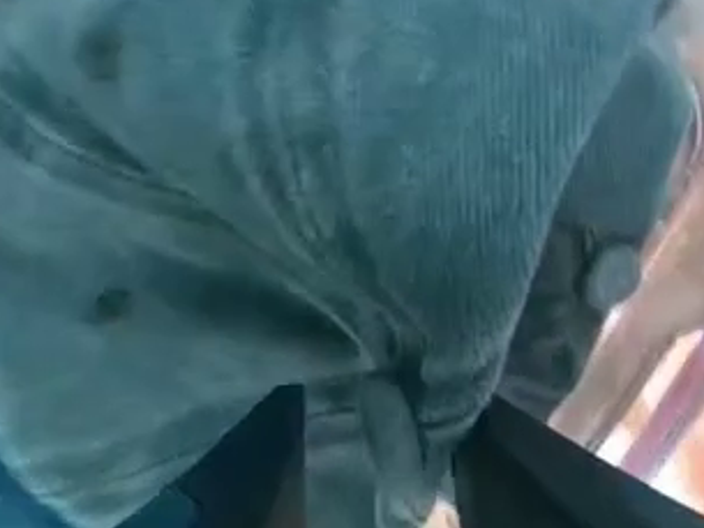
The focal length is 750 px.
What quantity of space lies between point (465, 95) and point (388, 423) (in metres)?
0.043

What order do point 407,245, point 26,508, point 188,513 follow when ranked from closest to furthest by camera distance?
1. point 188,513
2. point 407,245
3. point 26,508

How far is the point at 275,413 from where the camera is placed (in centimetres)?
9.3

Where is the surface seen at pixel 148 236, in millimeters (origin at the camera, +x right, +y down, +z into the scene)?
(-31, -4, 113)

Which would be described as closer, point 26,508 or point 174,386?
point 174,386

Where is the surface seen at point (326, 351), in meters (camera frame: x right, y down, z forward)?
(-0.004, 0.012, 0.105)

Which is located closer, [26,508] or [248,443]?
[248,443]

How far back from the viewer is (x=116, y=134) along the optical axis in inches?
4.35

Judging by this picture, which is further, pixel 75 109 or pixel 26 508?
pixel 26 508

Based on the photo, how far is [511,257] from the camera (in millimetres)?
94

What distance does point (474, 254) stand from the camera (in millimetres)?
95

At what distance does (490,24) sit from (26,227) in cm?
7.7

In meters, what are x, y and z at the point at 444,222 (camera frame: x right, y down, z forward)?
(0.011, -0.005, 0.096)

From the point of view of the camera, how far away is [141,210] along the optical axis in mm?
113

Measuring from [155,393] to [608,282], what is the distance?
7.0 cm

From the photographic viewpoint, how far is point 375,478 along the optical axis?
10.2cm

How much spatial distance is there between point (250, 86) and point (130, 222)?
0.029m

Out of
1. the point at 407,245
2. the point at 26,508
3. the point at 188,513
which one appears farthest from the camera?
the point at 26,508

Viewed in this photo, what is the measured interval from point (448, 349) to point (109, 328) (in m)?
0.056

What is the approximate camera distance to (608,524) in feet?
0.215

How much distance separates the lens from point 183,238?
0.366 ft

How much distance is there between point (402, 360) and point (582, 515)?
3.6 cm

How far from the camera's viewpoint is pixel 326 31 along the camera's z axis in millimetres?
101
